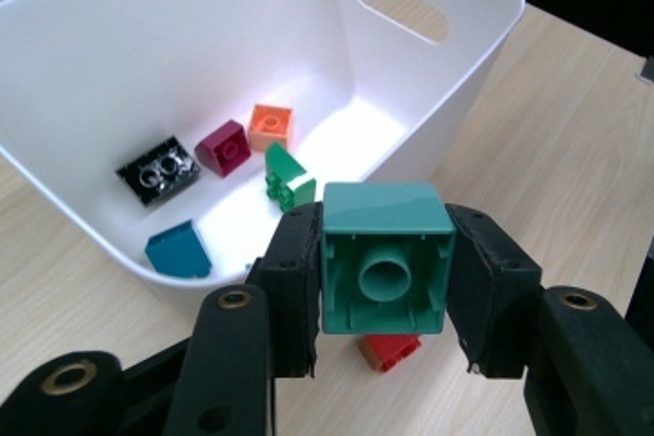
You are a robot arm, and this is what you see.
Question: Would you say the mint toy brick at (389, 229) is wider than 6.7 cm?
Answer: no

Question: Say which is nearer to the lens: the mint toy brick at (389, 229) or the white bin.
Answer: The mint toy brick, I think.

